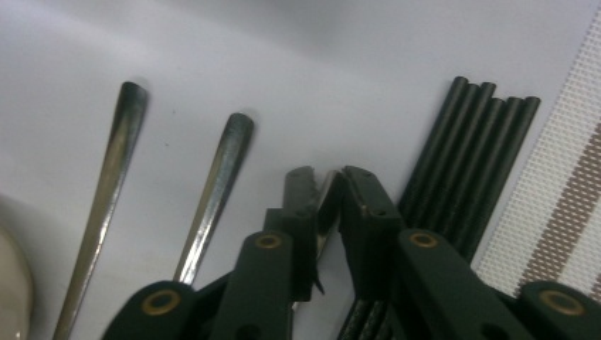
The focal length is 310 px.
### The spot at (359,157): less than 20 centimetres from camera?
Yep.

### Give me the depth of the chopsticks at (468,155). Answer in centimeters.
10.1 centimetres.

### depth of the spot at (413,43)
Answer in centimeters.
10.1 centimetres.

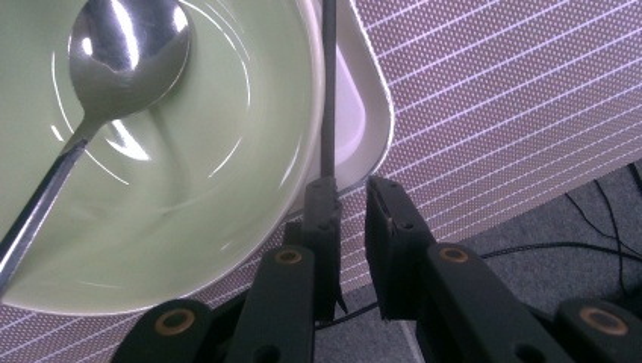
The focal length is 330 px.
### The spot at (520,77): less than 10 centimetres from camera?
Nope.

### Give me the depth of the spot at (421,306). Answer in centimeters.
7.3 centimetres.

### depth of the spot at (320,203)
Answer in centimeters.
8.7 centimetres.

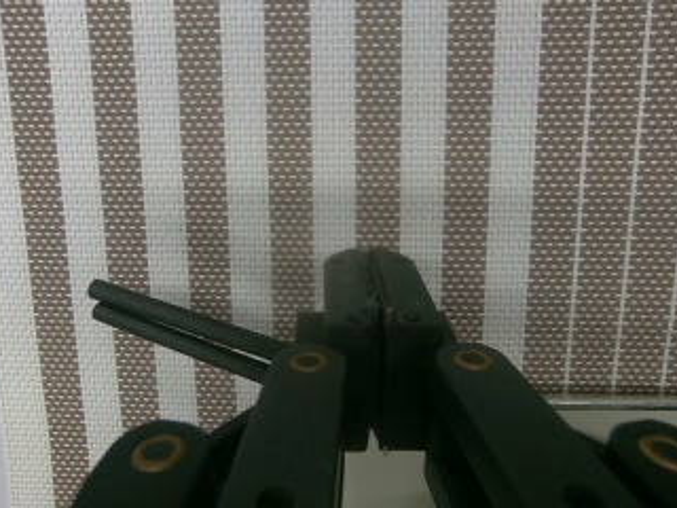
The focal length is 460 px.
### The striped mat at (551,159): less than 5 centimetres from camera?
Nope.

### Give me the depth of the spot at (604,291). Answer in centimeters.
12.2 centimetres.

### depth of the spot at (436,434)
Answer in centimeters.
7.4 centimetres.

